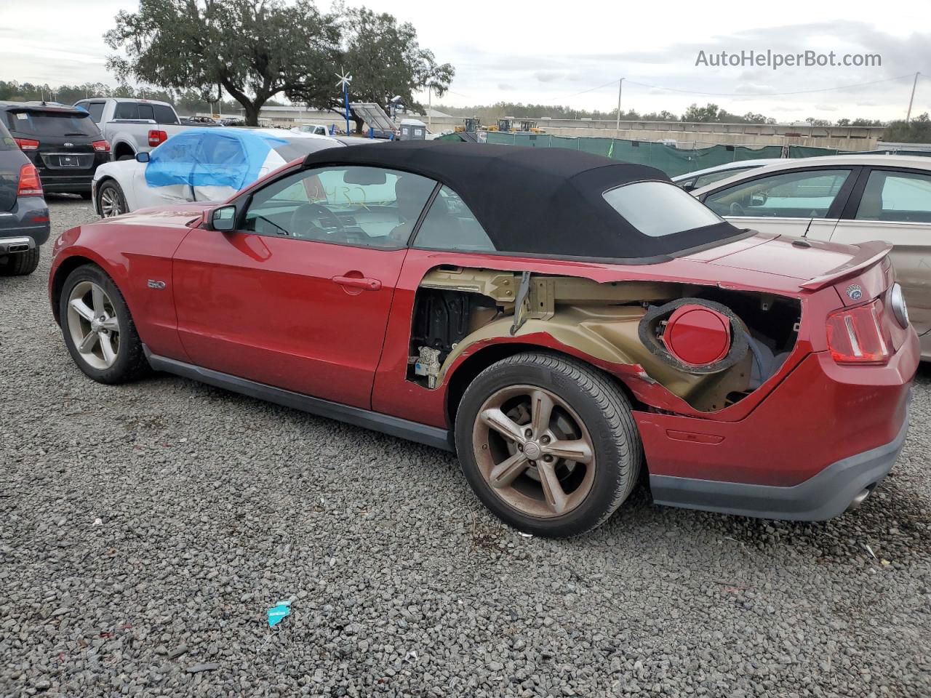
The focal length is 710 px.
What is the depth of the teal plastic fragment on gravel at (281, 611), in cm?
245.7
